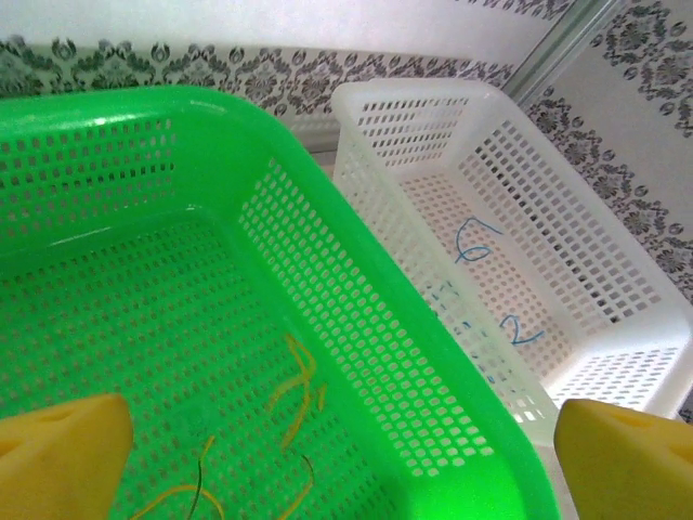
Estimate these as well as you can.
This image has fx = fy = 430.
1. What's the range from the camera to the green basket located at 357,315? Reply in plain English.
Maybe 0.298 m.
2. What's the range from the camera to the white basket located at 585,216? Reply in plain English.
Maybe 0.448 m.
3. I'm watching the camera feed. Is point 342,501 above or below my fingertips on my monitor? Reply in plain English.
In the camera image, point 342,501 is below the fingertips.
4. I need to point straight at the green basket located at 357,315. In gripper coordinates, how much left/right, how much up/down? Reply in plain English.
Move 0.011 m to the right and 0.092 m down.
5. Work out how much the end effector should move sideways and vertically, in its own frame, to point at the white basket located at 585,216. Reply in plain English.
The alignment correction needed for the white basket located at 585,216 in gripper coordinates is 0.257 m to the right and 0.079 m down.
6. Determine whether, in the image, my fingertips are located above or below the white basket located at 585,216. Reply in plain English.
In the image, the fingertips are below the white basket located at 585,216.
